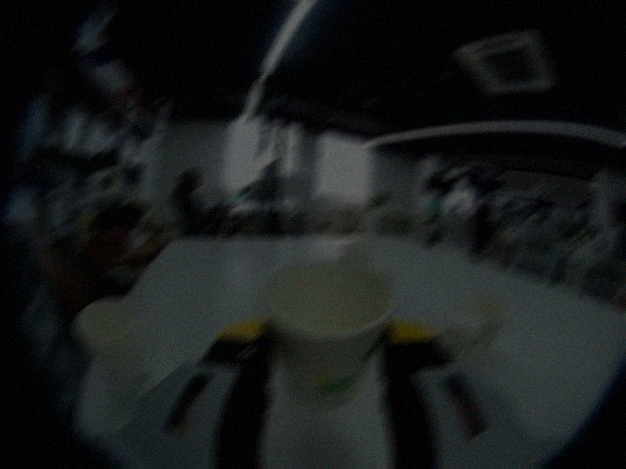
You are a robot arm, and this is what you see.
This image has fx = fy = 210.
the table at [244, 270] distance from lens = 0.50 meters
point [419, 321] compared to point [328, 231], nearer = point [419, 321]
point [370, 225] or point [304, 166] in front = point [370, 225]
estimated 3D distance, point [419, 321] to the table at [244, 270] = 0.42 meters
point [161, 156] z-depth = 3.56 meters
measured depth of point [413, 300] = 0.41 meters
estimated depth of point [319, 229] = 5.46 meters
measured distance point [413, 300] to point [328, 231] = 4.81 meters
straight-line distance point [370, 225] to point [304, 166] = 2.28 meters
